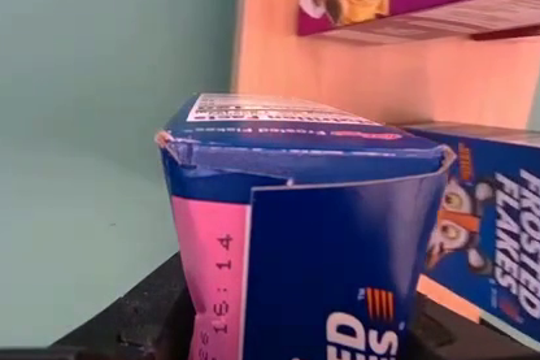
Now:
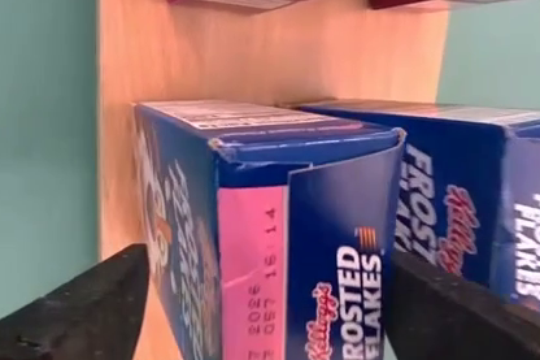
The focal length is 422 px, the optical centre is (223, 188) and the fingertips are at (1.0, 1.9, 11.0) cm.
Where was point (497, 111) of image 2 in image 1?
out of view
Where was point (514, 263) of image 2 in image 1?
out of view
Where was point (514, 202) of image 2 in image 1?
out of view
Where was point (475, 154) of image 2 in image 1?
out of view
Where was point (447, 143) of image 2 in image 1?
out of view
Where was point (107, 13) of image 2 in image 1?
[247, 43]
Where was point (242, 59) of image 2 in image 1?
[352, 82]
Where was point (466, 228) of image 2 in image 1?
out of view
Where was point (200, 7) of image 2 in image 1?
[323, 40]
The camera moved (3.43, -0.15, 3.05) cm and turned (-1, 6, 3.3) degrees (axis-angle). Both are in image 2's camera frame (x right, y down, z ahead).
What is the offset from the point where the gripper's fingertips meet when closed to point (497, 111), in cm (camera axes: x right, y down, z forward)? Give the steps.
In image 1: out of view, so can't triangulate
Depth by eye ~ 13.6 cm
Right of the camera ~ 9.0 cm
Down from the camera ~ -2.5 cm
Offset = (right, down, depth) - fingertips = (9.0, -2.5, 13.6) - (1.0, 1.9, 11.0) = (8.0, -4.4, 2.6) cm
Between the fingers? no
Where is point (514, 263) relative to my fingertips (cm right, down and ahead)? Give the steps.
In image 1: out of view, so can't triangulate
Depth by eye ~ 11.5 cm
Right of the camera ~ 8.1 cm
Down from the camera ~ 2.1 cm
Offset = (right, down, depth) - fingertips = (8.1, 2.1, 11.5) - (1.0, 1.9, 11.0) = (7.1, 0.2, 0.5) cm
Between the fingers? no
